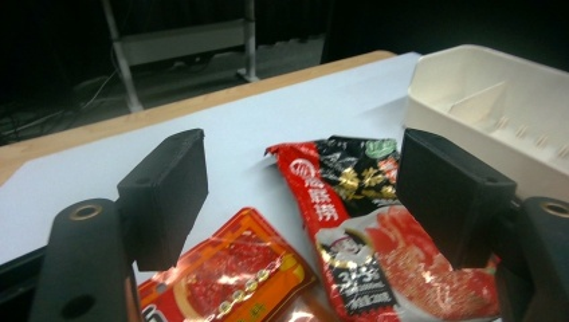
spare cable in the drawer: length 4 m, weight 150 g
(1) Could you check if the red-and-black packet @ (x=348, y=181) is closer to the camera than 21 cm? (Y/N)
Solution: N
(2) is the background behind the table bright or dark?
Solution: the background behind the table is quite dark.
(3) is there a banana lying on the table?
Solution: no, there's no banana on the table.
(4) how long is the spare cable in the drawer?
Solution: 4 m
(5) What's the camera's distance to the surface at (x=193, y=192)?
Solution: 8.0 cm
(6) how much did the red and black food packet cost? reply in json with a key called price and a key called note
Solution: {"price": null, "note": "can't tell the price from the photo"}
